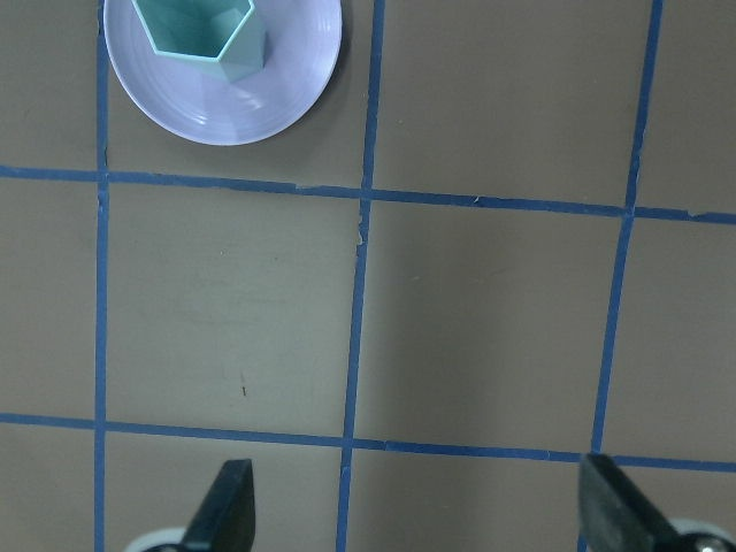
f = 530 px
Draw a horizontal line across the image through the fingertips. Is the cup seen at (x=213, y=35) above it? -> yes
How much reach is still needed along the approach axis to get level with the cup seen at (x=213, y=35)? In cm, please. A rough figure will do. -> 34 cm
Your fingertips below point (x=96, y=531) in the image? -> no
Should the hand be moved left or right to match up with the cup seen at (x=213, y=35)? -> left
